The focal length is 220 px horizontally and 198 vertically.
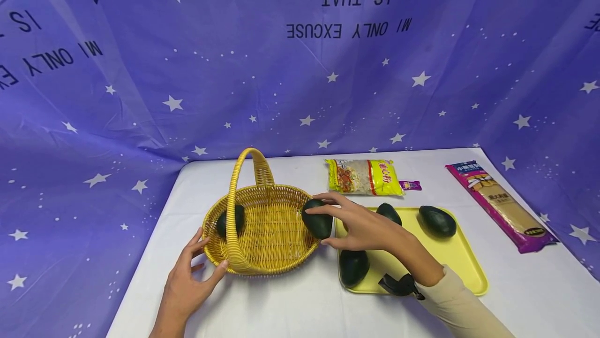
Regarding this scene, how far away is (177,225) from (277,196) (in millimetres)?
268

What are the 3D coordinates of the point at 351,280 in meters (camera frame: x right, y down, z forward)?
(0.101, 0.246, 0.438)

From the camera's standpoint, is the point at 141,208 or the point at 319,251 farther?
the point at 141,208

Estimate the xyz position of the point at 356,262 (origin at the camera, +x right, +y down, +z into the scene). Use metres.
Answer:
(0.113, 0.211, 0.447)

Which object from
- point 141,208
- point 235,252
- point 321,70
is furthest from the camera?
point 141,208

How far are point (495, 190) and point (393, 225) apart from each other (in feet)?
1.438

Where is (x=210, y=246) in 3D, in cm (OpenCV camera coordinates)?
(-19.1, 18.1, 46.7)

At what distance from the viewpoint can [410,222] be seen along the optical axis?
570 mm

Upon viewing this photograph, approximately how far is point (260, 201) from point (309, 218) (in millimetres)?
205

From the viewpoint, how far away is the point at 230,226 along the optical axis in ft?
1.005

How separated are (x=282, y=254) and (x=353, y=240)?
0.200 m

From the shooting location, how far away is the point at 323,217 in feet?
1.401

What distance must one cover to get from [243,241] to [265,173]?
19.0 centimetres

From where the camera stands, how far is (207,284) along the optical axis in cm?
39.3

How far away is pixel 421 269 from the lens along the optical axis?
1.126 feet

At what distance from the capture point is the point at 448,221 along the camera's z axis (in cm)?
50.2

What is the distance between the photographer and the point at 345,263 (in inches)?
18.00

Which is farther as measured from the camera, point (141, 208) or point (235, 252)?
point (141, 208)

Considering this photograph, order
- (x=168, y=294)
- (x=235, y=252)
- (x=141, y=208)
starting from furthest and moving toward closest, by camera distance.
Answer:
(x=141, y=208)
(x=168, y=294)
(x=235, y=252)

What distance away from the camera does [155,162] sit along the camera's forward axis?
56.6 centimetres

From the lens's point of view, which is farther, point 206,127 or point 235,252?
point 206,127

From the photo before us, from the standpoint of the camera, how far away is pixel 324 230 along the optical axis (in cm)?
42.7

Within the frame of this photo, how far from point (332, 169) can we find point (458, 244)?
1.194ft
